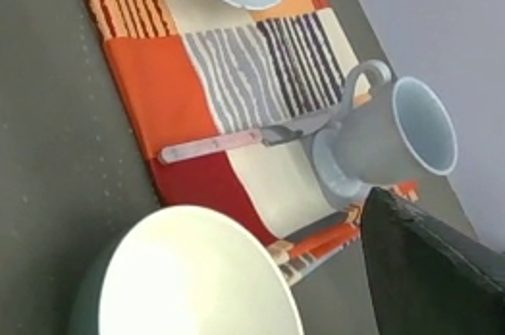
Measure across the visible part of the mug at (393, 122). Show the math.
True size ≈ 11.9 cm
Edge pixels: (309, 150), (443, 106)
Size in pixels = sqrt((443 - 309)^2 + (150 - 106)^2) = 141 px
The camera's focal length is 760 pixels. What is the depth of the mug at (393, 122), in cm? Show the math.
Depth = focal length * true size / size in pixels = 760 * 11.9 / 141 = 64.1 cm
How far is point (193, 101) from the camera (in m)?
0.591
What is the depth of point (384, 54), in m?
0.820
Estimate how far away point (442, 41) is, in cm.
84.4
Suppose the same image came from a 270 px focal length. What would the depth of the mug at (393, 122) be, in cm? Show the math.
Depth = focal length * true size / size in pixels = 270 * 11.9 / 141 = 22.8 cm
